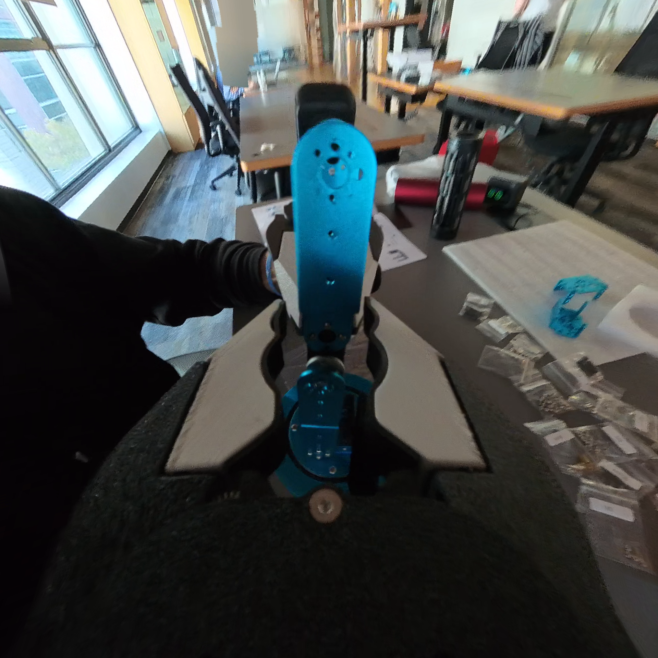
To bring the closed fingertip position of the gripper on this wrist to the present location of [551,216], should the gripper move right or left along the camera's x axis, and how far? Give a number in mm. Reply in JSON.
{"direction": "right", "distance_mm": 494}

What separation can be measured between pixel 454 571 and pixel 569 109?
1.799 meters

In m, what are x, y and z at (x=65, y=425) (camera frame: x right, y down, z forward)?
(-0.270, 0.099, 0.284)

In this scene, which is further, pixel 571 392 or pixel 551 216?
pixel 551 216

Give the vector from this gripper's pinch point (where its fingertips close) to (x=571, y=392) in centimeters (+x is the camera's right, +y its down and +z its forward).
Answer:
(28.9, 9.1, 17.6)

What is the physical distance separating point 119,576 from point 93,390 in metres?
0.357

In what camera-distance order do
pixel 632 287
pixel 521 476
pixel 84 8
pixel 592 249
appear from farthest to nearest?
pixel 84 8 → pixel 592 249 → pixel 632 287 → pixel 521 476

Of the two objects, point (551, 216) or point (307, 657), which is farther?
point (551, 216)

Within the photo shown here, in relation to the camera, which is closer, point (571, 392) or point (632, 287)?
point (571, 392)

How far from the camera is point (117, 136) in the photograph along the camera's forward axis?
3.324 m

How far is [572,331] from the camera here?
0.383m

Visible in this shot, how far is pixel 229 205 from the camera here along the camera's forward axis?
2.695 meters

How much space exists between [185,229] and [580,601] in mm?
2871

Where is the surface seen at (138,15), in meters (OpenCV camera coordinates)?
(-2.180, -3.589, 3.162)

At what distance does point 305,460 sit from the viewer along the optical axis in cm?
22.4

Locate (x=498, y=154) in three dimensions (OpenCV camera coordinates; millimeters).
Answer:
(1853, -1906, 3013)

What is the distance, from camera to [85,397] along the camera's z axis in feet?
0.992

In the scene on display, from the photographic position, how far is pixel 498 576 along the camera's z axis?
0.141 feet

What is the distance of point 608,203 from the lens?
7.010 feet

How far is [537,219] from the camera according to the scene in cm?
60.5

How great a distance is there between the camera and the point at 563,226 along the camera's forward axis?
56.9 centimetres

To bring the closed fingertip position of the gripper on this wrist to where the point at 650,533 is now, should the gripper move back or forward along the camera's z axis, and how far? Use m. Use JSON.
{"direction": "forward", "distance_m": 0.086}

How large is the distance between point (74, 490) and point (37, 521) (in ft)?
0.122

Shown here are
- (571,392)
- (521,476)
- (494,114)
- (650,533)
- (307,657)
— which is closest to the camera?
(307,657)

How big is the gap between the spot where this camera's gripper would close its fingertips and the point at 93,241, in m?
0.352

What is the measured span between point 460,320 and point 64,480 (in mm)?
516

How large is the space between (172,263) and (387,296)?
1.105 ft
